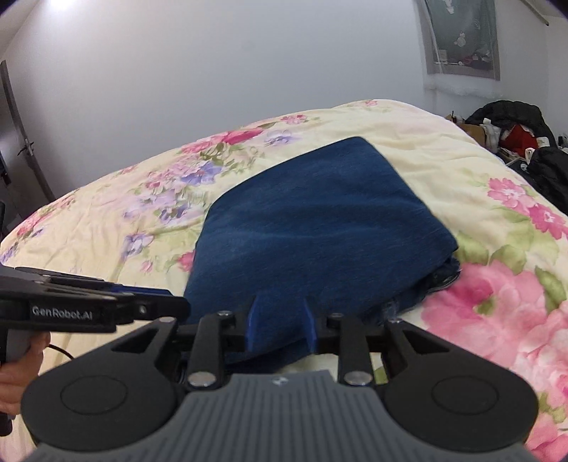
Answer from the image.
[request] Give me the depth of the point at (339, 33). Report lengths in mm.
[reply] 1299 mm
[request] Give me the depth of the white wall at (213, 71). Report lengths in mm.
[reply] 1454 mm
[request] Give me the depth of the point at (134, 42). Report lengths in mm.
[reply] 1272 mm
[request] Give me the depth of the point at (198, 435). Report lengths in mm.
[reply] 38 mm
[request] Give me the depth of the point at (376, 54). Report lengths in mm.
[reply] 1376 mm
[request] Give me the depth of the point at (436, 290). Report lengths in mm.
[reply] 203 mm
